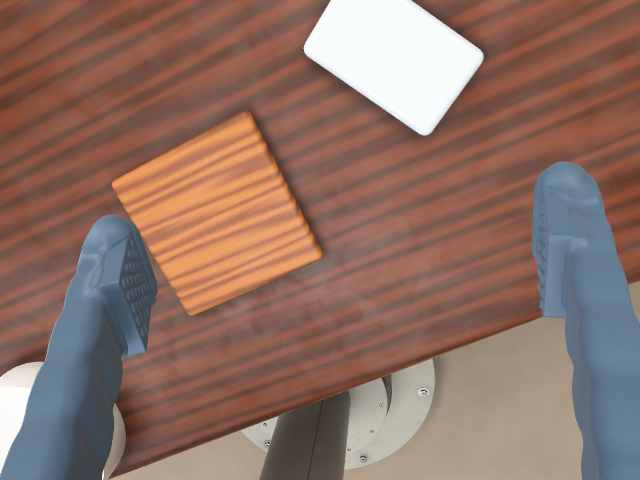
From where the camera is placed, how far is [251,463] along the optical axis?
1454mm

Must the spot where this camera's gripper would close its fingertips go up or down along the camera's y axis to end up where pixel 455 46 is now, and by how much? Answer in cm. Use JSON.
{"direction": "up", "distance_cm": 14.0}

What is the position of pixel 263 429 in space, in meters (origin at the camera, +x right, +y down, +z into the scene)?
(-0.132, 0.443, 1.249)

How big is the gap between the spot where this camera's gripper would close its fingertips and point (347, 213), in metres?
0.279

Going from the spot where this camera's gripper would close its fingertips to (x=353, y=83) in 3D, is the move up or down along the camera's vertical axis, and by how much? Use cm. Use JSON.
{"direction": "up", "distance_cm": 11.7}

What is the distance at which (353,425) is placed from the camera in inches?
47.97

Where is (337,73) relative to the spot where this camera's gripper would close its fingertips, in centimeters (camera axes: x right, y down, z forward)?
(0.9, -12.5, 23.4)

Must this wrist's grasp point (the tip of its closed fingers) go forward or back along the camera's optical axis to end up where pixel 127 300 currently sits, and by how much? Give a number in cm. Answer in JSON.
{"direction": "back", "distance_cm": 3.0}

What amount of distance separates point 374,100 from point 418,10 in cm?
7.1

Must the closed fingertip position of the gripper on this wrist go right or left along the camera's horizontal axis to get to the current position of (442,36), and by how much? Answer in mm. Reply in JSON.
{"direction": "right", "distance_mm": 85}

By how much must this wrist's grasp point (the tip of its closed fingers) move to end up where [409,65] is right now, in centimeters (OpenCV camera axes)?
(6.3, -12.8, 22.4)

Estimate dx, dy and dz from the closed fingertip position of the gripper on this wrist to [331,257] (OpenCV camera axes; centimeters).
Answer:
(0.6, 1.8, 29.1)

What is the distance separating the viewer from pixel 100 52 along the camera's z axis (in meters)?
0.438

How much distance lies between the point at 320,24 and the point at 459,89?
0.115 meters

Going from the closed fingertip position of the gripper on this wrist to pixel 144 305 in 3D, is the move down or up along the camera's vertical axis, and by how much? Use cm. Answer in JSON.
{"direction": "down", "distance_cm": 2.3}

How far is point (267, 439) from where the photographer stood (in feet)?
4.494

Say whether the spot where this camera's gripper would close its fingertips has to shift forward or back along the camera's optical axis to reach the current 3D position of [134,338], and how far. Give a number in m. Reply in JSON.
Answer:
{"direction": "back", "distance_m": 0.025}

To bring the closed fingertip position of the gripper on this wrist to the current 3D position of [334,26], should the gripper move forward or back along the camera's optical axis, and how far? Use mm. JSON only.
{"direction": "forward", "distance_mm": 222}

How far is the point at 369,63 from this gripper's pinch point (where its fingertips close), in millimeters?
264

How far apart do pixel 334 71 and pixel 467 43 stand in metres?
0.100
